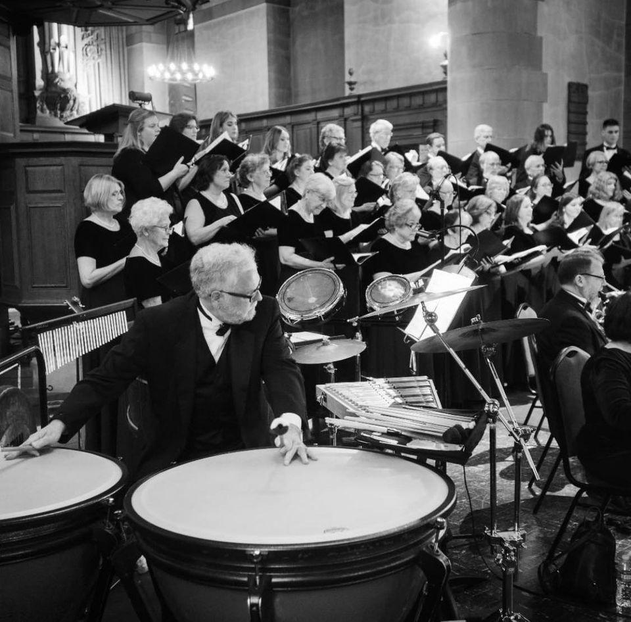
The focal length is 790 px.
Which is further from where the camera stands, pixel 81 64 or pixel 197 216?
pixel 81 64

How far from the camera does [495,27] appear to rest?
10266 mm

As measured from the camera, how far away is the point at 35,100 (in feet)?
41.1

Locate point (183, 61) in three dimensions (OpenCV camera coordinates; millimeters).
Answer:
(-2987, -5626, 17719)

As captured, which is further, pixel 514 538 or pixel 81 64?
pixel 81 64

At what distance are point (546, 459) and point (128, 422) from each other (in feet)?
8.09

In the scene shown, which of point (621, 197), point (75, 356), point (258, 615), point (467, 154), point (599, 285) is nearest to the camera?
point (258, 615)

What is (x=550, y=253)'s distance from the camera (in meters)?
6.50

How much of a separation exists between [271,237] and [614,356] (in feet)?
8.78

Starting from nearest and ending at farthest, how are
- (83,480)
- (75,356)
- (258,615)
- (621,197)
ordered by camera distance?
(258,615), (83,480), (75,356), (621,197)

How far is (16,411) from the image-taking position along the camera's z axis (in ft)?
9.45

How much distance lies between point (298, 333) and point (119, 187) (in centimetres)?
128

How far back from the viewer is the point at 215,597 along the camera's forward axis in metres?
1.69

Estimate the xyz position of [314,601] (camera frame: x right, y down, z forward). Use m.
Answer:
(0.00, 0.61, 1.65)

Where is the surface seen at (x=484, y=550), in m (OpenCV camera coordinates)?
(0.72, 1.02, 3.34)

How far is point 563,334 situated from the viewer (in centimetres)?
405

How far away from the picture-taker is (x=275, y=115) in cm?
1417

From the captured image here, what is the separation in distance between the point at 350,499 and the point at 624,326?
1.62 m

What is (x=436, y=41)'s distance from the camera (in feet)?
46.8

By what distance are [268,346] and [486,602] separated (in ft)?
4.03

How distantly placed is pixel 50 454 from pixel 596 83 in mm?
11397

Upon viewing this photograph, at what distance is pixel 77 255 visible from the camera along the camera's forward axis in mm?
4277

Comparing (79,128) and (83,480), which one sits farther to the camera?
(79,128)
